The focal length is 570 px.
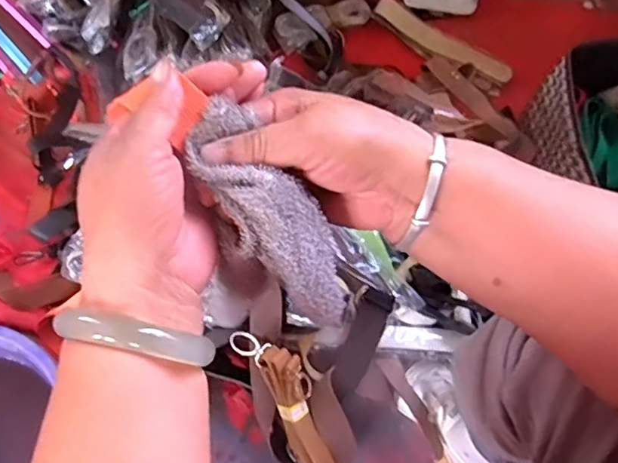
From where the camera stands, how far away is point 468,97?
893 mm

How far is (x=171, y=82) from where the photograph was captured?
27.3cm

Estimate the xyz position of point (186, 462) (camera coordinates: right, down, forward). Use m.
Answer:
(-0.053, 0.101, 0.241)

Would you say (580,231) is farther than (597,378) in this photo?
No

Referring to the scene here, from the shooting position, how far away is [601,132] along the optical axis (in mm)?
889

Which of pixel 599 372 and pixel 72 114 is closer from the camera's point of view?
pixel 599 372

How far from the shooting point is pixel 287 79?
0.717 m

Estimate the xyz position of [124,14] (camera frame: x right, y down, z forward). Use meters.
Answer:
(-0.320, -0.374, 0.951)

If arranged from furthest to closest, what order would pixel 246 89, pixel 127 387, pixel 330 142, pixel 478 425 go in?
pixel 478 425
pixel 246 89
pixel 330 142
pixel 127 387

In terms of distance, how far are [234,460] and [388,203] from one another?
55.8 cm

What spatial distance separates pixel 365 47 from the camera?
1.031 metres

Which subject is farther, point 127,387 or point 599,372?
point 599,372

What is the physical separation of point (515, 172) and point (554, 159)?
0.581 meters

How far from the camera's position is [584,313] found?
11.91 inches

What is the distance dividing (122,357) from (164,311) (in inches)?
1.12

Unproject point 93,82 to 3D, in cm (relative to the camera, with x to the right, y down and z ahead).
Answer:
(-36.2, -25.0, 91.7)

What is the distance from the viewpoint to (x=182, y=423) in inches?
9.58

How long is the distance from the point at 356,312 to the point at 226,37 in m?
0.478

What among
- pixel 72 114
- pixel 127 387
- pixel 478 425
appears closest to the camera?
pixel 127 387

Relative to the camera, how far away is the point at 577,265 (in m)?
0.292

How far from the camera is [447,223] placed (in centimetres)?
29.8

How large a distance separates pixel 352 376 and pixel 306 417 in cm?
7.7
